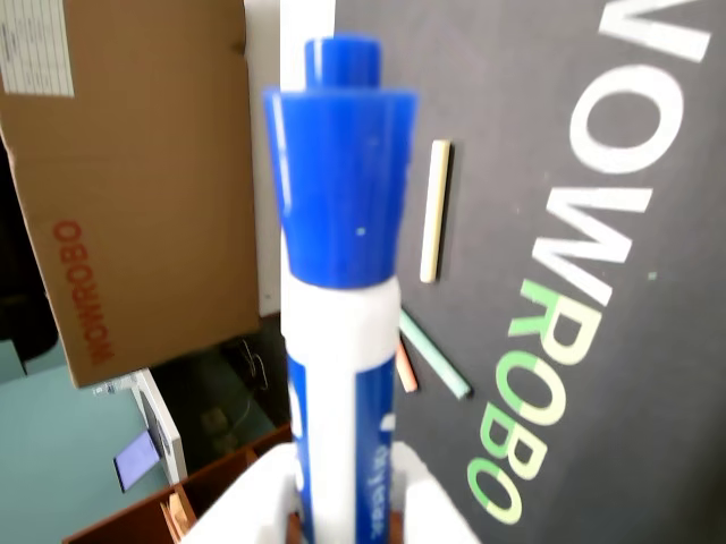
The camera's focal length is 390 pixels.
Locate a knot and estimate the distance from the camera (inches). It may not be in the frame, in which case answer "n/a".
n/a
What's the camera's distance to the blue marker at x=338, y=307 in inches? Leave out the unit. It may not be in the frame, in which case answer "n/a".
2.5
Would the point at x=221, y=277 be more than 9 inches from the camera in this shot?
yes
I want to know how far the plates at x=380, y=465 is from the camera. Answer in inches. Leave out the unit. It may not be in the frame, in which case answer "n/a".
n/a
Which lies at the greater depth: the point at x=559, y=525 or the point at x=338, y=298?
point at x=559, y=525
